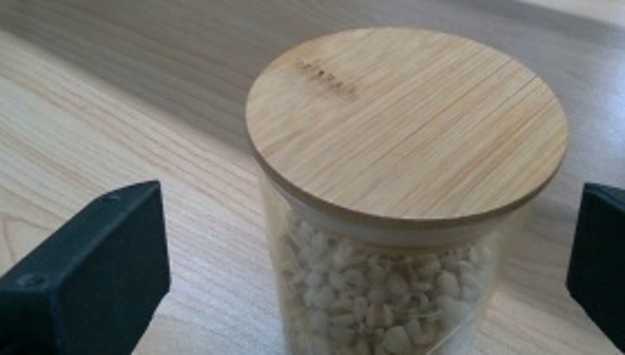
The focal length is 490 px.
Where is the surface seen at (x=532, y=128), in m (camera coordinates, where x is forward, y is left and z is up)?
(0.096, -0.044, 0.010)

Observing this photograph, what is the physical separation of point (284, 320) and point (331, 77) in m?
0.076

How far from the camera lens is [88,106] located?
0.249m

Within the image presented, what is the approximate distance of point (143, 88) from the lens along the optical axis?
259 mm

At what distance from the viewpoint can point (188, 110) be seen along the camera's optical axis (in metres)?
0.243

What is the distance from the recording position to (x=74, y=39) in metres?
0.302

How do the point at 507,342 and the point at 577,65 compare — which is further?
the point at 577,65

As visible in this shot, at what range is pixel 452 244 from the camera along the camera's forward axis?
0.088 m

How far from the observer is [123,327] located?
7.9 centimetres

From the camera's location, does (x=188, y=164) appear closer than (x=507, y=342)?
No

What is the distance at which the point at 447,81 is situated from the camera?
0.109m

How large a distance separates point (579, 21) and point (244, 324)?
0.908 ft

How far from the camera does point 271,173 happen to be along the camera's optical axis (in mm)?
92

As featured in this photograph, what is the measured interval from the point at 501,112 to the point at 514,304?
86 millimetres

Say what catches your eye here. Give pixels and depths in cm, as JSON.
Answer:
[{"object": "jar", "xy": [405, 246], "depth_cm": 8.8}]

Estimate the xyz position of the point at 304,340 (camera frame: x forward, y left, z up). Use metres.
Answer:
(0.136, 0.002, -0.046)

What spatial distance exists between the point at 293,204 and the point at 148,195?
0.026m

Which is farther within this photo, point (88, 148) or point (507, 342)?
point (88, 148)
